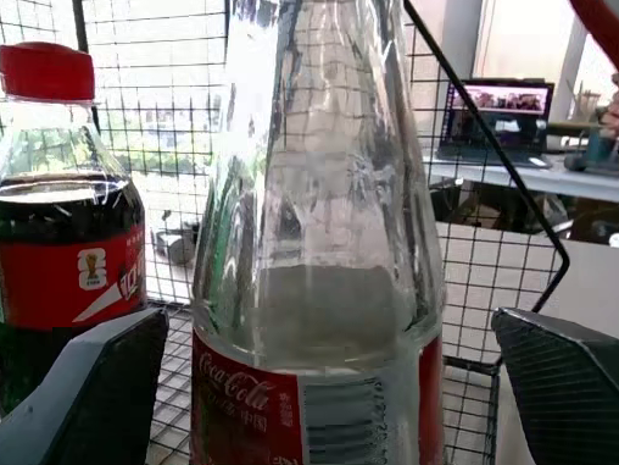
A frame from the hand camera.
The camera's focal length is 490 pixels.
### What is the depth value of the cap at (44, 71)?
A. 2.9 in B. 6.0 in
B.

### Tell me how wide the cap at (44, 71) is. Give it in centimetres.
1.8 cm

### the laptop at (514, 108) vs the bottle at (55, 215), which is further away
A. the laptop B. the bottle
A.

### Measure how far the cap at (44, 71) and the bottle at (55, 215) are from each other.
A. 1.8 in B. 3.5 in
A.

